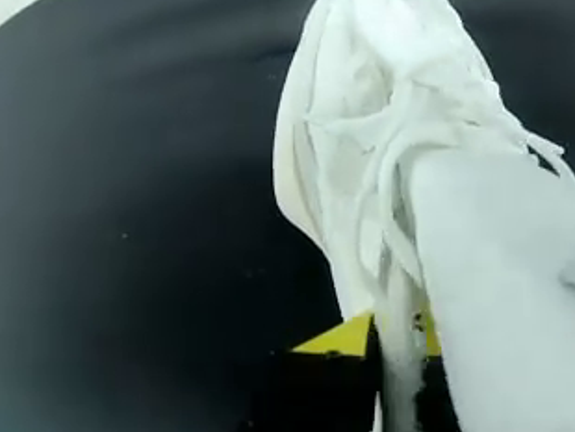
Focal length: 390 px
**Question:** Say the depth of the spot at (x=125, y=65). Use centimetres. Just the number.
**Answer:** 23.7

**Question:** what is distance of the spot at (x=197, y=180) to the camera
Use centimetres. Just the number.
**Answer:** 22.1

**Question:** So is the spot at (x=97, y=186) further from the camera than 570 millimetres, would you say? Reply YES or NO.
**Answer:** NO.

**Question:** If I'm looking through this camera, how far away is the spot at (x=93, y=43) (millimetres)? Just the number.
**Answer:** 245

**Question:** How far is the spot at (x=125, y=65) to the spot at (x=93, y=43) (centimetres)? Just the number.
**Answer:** 4.4

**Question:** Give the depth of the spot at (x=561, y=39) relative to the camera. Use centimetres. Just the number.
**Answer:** 17.6

